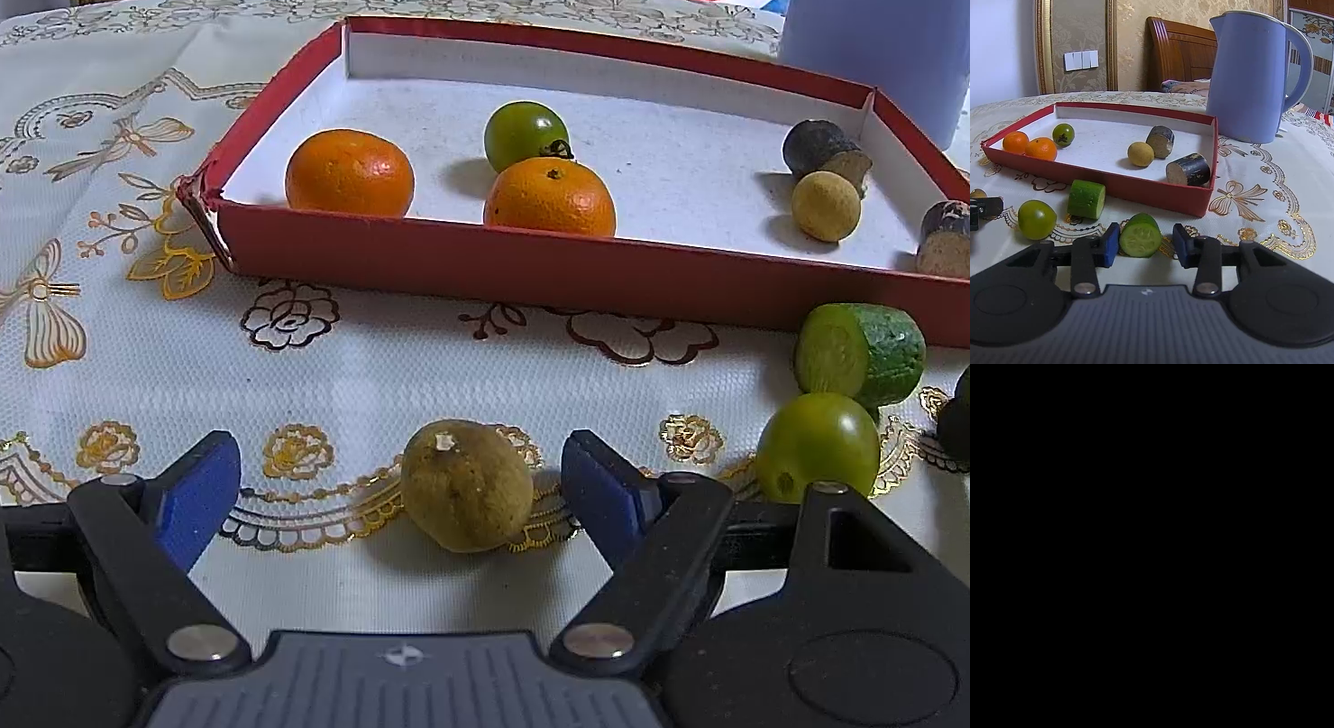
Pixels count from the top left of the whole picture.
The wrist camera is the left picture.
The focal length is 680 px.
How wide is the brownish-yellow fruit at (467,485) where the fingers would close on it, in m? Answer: 0.030 m
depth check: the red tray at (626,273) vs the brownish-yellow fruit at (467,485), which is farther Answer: the red tray
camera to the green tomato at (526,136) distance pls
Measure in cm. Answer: 25.7 cm
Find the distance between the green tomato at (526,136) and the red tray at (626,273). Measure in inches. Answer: 3.3 in
